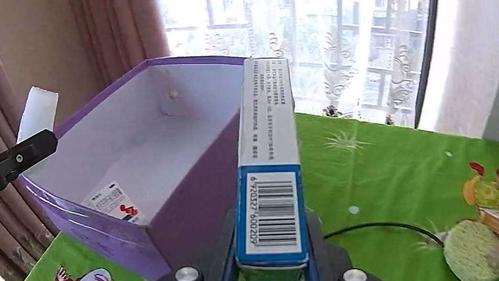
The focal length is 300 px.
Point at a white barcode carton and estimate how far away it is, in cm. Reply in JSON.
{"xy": [272, 240], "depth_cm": 9.1}
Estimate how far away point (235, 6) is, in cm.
76.9
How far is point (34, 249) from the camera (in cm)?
64.3
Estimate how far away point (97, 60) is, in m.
0.803
